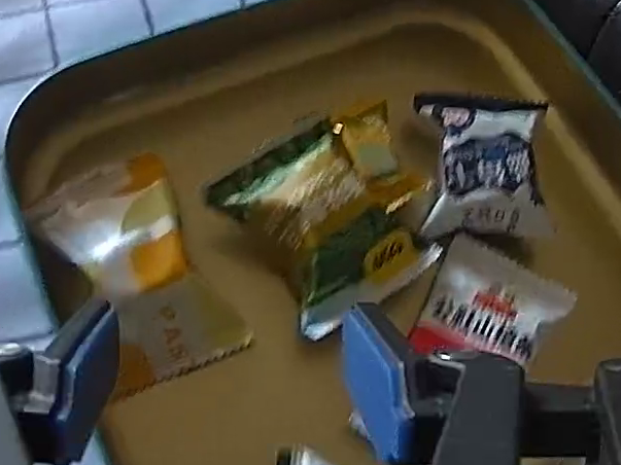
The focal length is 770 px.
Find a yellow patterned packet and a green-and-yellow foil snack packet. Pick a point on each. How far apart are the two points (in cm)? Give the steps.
Yellow patterned packet: pixel (111, 219), depth ≈ 24.9 cm
Green-and-yellow foil snack packet: pixel (300, 195), depth ≈ 24.4 cm
Offset across the image ≈ 6.2 cm
Depth offset = 24.9 − 24.4 = 0.5 cm
Total distance = √(offset across the image² + depth offset²) = √(6.2² + 0.5²) = 6.2 cm
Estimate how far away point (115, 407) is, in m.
0.228
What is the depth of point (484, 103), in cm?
27.2
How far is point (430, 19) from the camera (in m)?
0.317
